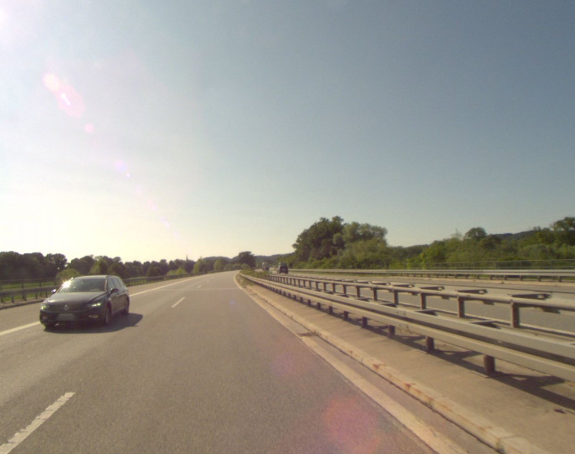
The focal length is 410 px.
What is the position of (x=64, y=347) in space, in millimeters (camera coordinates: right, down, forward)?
(-4933, 2636, 8024)

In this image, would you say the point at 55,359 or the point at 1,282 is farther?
the point at 1,282

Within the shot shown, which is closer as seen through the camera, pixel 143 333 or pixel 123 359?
pixel 123 359

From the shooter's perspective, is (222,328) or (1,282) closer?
(222,328)

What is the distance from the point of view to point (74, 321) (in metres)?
9.85

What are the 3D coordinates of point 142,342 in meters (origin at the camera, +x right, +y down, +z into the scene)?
(-3.39, 2.65, 8.78)

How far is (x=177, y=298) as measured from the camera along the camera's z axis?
2217cm

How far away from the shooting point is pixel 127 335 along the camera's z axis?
972 cm

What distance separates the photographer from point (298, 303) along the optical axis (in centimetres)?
1606

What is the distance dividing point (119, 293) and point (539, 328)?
33.7 ft

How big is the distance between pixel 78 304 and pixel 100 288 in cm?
196

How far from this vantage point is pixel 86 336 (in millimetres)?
9597

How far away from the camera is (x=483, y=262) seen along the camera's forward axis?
167 ft

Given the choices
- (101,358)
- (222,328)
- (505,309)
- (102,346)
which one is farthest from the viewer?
(222,328)

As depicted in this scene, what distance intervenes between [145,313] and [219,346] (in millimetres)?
7254

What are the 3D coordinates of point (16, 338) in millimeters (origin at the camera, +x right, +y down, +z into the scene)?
(-6910, 2804, 9079)

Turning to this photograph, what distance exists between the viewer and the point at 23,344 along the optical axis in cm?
838

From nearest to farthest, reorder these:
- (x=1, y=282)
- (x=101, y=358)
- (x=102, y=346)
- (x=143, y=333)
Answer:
(x=101, y=358)
(x=102, y=346)
(x=143, y=333)
(x=1, y=282)

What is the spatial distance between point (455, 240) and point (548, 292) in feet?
105

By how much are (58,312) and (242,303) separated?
9.70 metres

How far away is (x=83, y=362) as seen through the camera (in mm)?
6690

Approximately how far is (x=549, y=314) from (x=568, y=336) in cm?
287

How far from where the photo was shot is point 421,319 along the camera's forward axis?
9.39 metres
